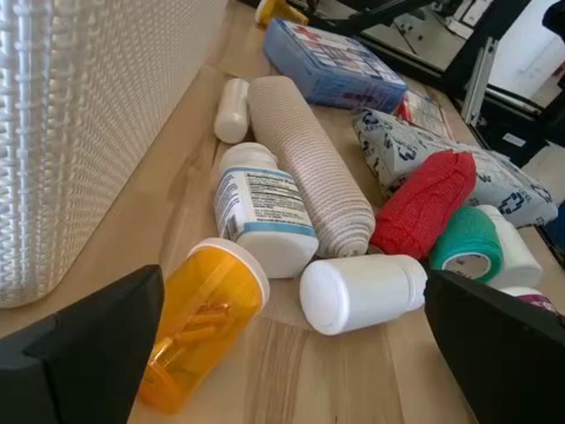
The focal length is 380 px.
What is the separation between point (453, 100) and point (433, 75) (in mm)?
58

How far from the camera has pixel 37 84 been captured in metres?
0.10

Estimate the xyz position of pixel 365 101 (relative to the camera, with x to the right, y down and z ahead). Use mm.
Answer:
(101, -134, 472)

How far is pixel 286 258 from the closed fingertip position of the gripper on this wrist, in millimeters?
114

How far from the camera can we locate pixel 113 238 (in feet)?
0.67

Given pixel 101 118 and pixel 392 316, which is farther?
pixel 392 316

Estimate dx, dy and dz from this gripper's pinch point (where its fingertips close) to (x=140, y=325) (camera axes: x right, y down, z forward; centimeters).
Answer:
(-3.7, 0.7, -2.3)

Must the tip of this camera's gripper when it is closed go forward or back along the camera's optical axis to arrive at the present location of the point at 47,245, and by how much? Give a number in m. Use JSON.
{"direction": "forward", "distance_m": 0.032}

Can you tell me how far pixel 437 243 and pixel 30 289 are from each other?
0.867 feet

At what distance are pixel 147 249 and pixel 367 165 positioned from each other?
0.25 meters

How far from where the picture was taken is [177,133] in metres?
0.29

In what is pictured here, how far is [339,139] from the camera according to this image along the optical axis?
40.0 centimetres

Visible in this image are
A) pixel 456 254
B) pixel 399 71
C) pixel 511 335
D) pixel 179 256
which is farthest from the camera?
pixel 399 71

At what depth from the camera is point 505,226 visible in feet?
1.05

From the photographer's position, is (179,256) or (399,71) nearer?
(179,256)

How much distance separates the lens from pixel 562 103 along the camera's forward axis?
2.479ft

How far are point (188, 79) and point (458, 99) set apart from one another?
21.92 inches

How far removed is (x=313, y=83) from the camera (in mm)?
420

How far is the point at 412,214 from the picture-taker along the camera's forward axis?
0.881 feet

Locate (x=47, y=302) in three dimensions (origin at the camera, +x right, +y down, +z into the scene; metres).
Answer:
(-0.107, 0.041, 0.166)

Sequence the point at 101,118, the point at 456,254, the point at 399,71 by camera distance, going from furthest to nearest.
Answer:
the point at 399,71, the point at 456,254, the point at 101,118

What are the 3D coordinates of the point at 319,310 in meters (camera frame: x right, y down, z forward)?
(0.020, 0.054, 0.210)

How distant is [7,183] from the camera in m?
0.11

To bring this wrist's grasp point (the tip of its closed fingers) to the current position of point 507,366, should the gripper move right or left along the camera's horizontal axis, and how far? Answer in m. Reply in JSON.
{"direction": "right", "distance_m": 0.041}

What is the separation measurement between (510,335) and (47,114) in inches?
5.04

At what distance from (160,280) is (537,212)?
0.40 meters

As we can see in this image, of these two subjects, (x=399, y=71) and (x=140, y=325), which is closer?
(x=140, y=325)
